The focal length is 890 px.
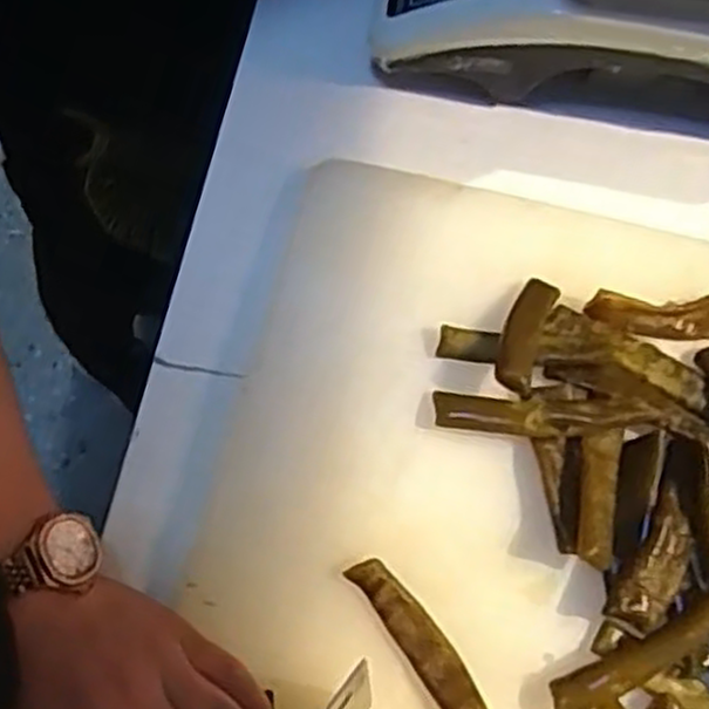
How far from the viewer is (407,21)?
18.86 inches

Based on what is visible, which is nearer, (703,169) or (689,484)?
(689,484)

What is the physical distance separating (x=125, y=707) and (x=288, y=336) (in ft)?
0.64

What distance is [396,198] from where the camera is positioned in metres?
0.47

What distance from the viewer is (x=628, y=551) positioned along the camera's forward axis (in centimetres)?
40.2

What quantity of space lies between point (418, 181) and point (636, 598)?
232 millimetres

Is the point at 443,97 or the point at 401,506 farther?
the point at 443,97

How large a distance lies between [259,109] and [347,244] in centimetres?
10.9

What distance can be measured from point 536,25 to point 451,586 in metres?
0.28

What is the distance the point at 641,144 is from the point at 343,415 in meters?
0.24

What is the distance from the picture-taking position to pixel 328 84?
1.700 ft

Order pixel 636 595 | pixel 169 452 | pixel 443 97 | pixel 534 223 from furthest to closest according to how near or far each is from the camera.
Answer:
1. pixel 443 97
2. pixel 534 223
3. pixel 169 452
4. pixel 636 595

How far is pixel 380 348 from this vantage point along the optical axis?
0.44 metres

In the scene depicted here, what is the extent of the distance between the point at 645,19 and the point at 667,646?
0.971ft

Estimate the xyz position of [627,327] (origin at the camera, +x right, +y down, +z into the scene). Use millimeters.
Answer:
(131, -13, 450)

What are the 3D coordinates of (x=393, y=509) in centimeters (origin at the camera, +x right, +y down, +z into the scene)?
(1.7, 7.1, 40.8)

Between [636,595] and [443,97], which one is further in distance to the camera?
[443,97]

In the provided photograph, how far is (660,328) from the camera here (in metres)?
0.45

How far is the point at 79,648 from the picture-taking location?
33.5 centimetres

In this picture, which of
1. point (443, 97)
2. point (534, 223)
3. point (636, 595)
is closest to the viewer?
point (636, 595)

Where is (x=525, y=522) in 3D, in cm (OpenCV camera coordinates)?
(7.6, 7.5, 40.9)

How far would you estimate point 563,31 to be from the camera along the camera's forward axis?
456 millimetres

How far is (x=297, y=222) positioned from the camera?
47.2 cm
